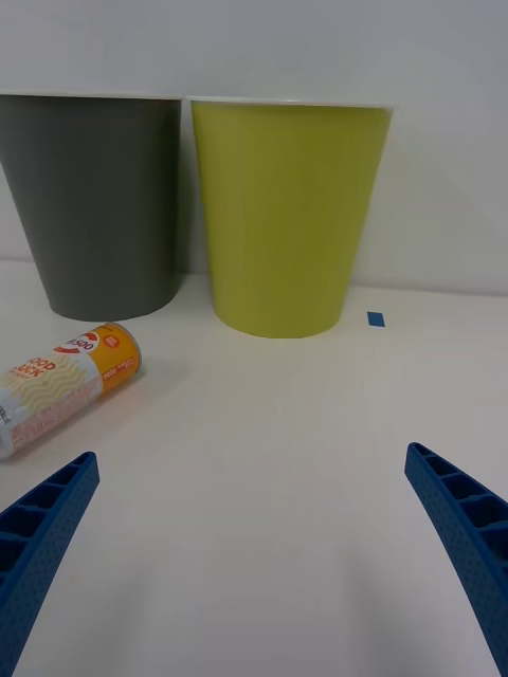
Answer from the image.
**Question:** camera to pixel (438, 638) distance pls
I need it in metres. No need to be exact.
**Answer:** Somewhere near 0.20 m.

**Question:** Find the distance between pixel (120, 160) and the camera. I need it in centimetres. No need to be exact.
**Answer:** I'd say 39 cm.

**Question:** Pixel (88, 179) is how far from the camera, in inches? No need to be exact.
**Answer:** About 15 in.

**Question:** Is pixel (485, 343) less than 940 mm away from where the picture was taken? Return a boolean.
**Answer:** true

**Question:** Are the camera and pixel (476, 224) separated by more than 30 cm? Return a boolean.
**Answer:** true

